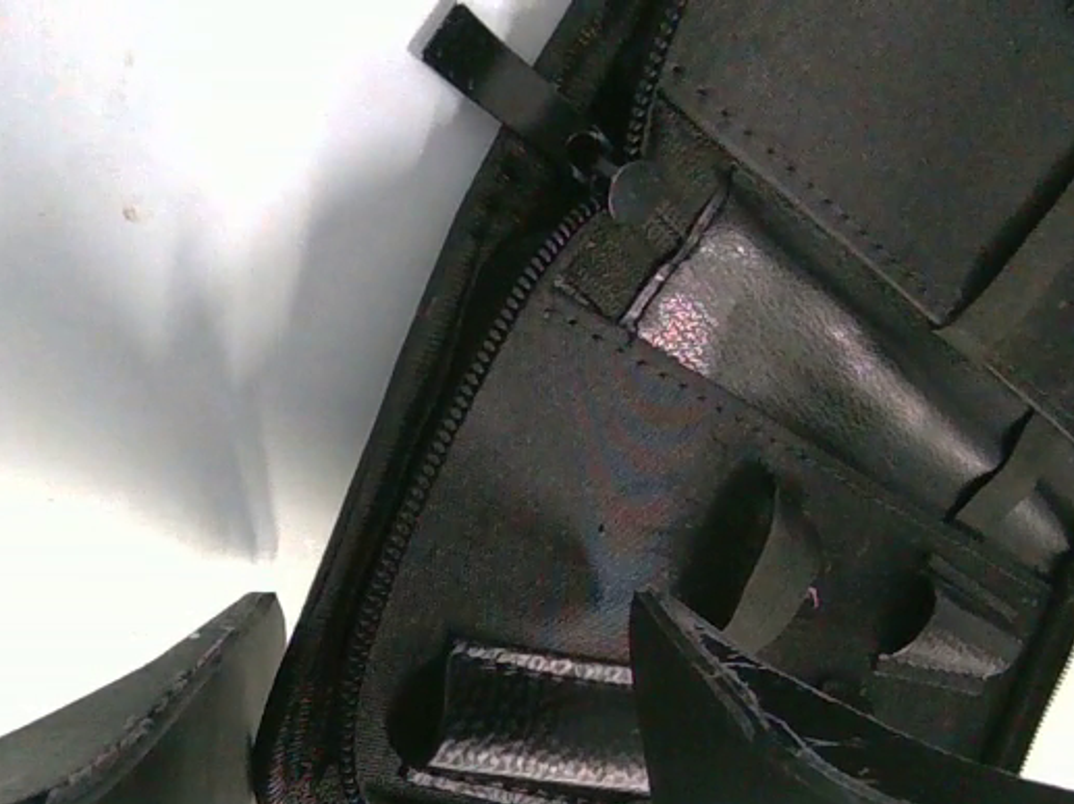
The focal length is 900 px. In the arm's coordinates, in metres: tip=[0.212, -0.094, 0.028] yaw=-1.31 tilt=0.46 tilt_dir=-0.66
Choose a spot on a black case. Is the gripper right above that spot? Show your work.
Black case: at (763, 393)
Where the gripper would land: (458, 614)
Error right in the picture ≈ 0.064 m
Error up in the picture ≈ 0.023 m
Picture right, in the arm's axes = (cos(yaw), sin(yaw)) = (cos(-1.31), sin(-1.31)) = (0.258, -0.966)
Picture up, in the arm's axes = (-sin(yaw), cos(yaw)) = (0.966, 0.258)
Move = error right * picture right + error up * picture up = 0.064 * (0.258, -0.966) + 0.023 * (0.966, 0.258) = (0.039, -0.056) m
Target = tip + move = (0.212, -0.094) + (0.039, -0.056) = (0.251, -0.150) m
Length of the move = sqrt(0.039^2 + (-0.056)^2) = 0.068 m
Lined up (within 0.02 m)? 0.068 >= 0.02, so no
